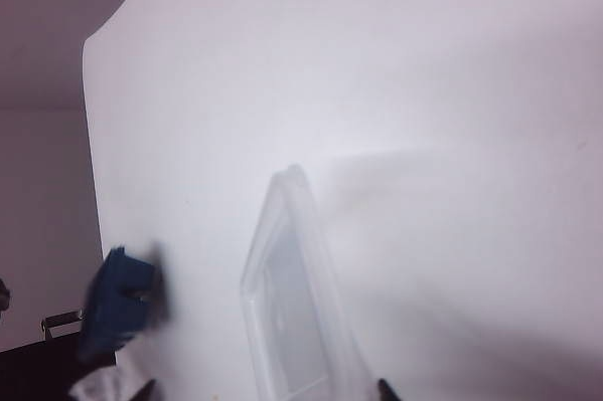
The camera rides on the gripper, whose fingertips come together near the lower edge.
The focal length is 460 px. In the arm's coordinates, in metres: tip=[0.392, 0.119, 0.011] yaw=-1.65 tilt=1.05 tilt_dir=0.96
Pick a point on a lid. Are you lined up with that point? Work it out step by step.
Lid: at (298, 310)
Spot straight below the gripper: (453, 334)
Gap right in the image ~ -0.077 m
Gap up in the image ~ -0.015 m (as if seen from straight overhead; perspective puts the point's pixel above the landing spot)
Image right, in the arm's axes = (cos(yaw), sin(yaw)) = (cos(-1.65), sin(-1.65)) = (-0.079, -0.997)
Image up, in the arm's axes = (-sin(yaw), cos(yaw)) = (0.997, -0.079)
Move = gap right * image right + gap up * image up = -0.077 * (-0.079, -0.997) + (-0.015) * (0.997, -0.079) = (-0.009, 0.078) m
Goal = tip + move = (0.392, 0.119) + (-0.009, 0.078) = (0.383, 0.197) m
Distance to move = sqrt((-0.009)**2 + 0.078**2) = 0.079 m
Lined up (within 0.02 m)? 0.079 >= 0.02, so no
